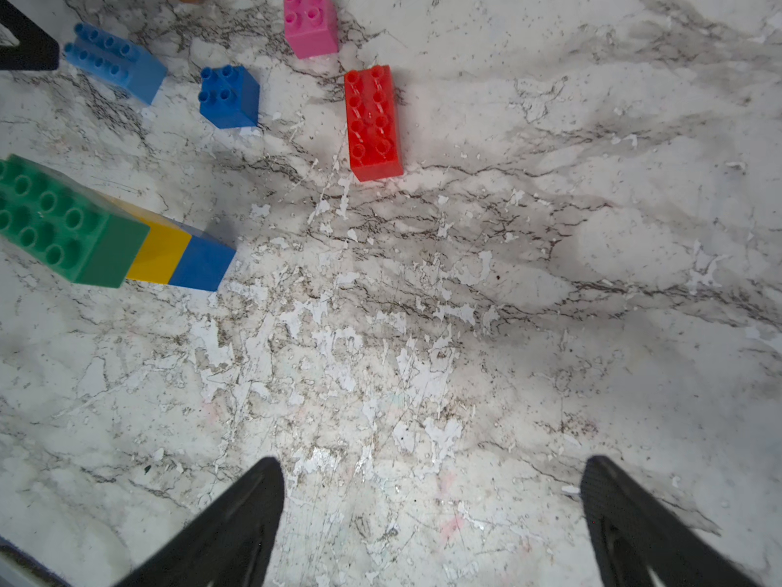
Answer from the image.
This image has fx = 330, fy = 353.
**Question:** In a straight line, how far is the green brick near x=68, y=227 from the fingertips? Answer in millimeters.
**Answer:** 169 mm

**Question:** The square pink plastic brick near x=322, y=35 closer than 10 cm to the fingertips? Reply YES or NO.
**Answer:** NO

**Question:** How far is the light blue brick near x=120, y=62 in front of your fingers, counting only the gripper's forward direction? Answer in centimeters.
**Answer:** 22.3 cm

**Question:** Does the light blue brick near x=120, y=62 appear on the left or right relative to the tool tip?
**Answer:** left

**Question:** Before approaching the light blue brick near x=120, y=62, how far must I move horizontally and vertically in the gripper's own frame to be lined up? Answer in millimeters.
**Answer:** left: 227 mm, then up: 121 mm

